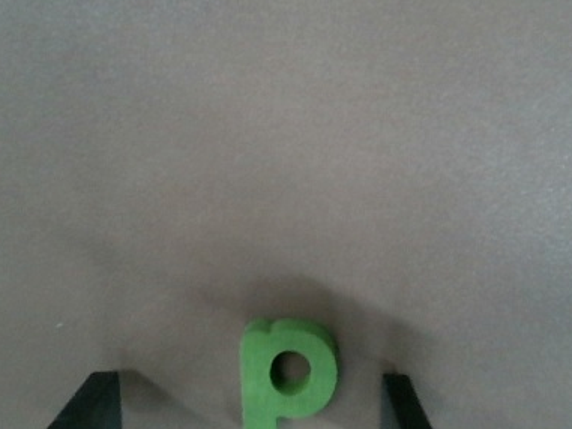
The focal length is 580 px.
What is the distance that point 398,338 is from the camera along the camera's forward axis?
151 millimetres

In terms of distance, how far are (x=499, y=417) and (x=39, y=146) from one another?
5.42 inches

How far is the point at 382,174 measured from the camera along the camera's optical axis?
0.143 meters

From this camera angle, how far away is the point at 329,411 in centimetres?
15.6

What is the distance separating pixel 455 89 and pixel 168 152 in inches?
2.81

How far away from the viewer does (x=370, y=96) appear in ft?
0.457

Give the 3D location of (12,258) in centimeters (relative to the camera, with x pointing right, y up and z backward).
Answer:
(-7.1, -1.1, -15.1)

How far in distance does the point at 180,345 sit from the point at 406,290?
0.060 metres

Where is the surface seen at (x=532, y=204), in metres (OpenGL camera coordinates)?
(0.061, 0.002, -0.143)

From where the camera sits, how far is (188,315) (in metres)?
0.152

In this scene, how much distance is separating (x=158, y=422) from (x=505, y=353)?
94 mm

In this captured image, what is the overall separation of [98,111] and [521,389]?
0.129m

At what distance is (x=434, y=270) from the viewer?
147 mm

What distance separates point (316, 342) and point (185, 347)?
35mm

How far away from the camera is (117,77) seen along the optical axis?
141 mm

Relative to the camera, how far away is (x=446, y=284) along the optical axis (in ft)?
0.485

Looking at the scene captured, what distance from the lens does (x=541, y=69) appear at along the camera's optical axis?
13.7 centimetres

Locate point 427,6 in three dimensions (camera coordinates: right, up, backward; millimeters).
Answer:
(33, 49, -135)
